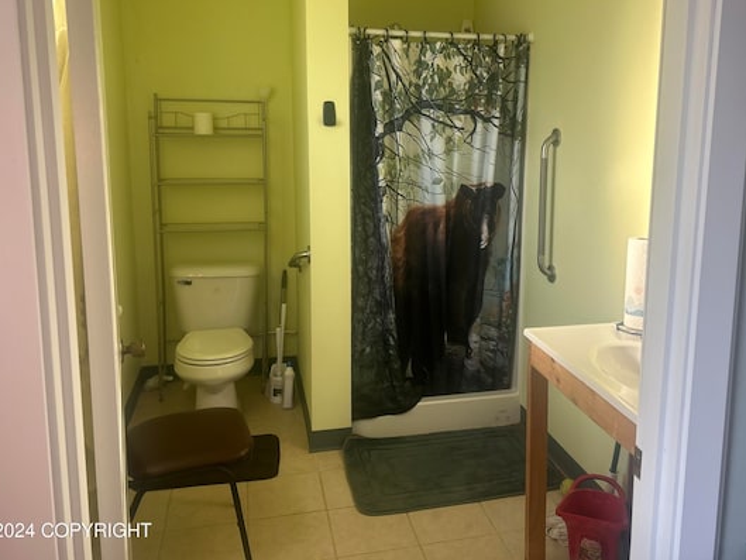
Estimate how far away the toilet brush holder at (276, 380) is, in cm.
352.7
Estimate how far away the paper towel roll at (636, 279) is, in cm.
201.2
